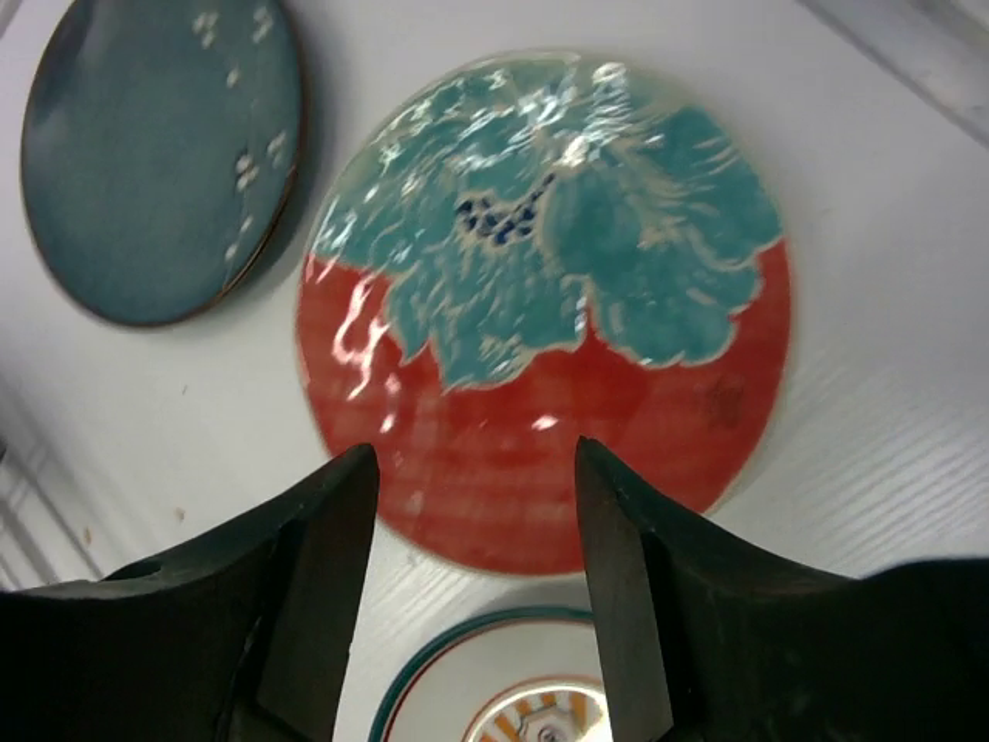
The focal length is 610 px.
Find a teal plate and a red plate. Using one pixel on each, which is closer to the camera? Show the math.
Teal plate: pixel (163, 155), depth ≈ 35.0 cm
Red plate: pixel (651, 402), depth ≈ 24.2 cm
Compare the depths: 24.2 < 35.0
Answer: red plate
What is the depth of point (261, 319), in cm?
32.8
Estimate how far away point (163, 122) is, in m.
0.350
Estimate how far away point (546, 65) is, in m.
0.262
